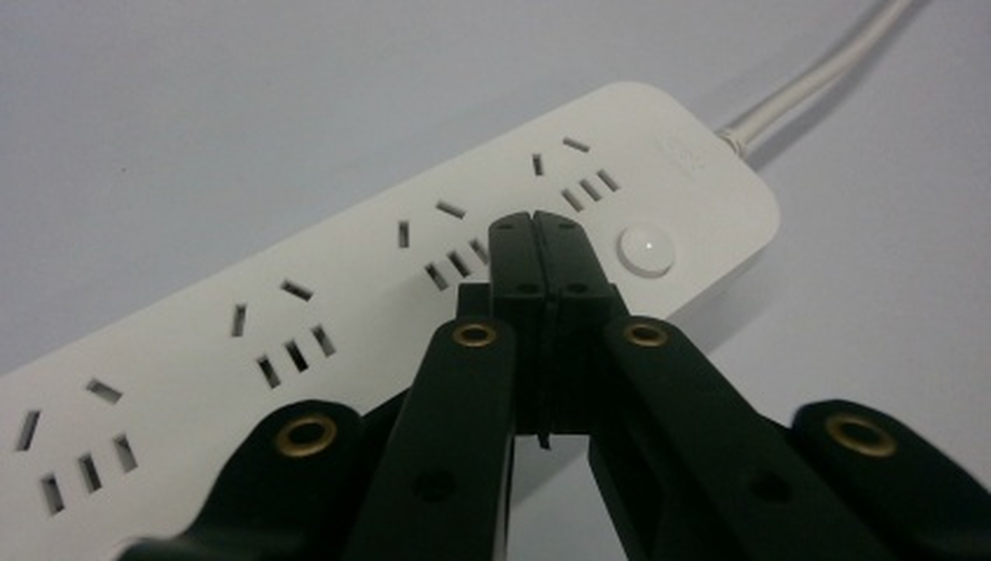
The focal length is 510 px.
Operator: Moving sideways, through which edge could the white power strip leave the frame only after the longer trip: left or right?
Robot: Right.
Operator: Would a gripper moving from the white power strip to the round switch need to go leftward in the frame?
Robot: No.
Operator: Would taping a card over the right half of the image leave the round switch mostly uncovered?
Robot: No.
